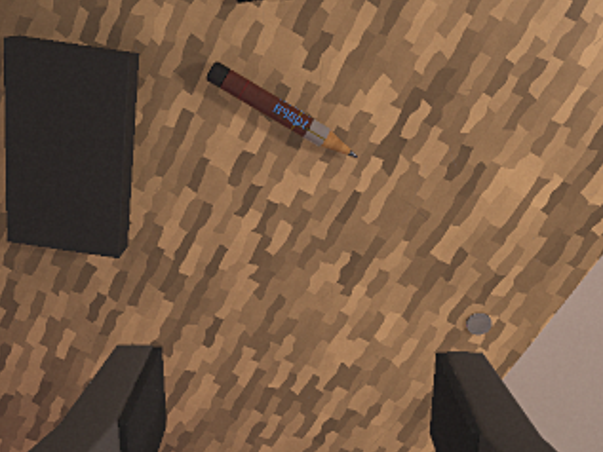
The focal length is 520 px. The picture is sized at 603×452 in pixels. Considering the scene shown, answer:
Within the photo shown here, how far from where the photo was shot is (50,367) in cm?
45.0

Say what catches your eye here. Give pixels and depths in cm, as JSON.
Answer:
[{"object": "coin", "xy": [478, 323], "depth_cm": 42.2}, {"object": "box", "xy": [69, 145], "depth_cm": 34.9}, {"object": "marker", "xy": [274, 109], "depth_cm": 34.3}]

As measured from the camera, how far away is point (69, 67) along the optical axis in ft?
1.075

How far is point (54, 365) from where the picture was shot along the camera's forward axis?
1.475ft

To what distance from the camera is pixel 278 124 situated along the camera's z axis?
363 millimetres

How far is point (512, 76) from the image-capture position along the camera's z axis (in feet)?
1.138

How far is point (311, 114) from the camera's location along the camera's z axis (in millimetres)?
359

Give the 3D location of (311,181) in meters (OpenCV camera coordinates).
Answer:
(0.006, -0.034, 0.379)

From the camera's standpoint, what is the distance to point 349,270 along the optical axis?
0.408 m

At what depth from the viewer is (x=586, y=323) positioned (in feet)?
4.099

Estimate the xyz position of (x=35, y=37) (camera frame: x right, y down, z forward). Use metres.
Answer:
(-0.184, -0.131, 0.340)
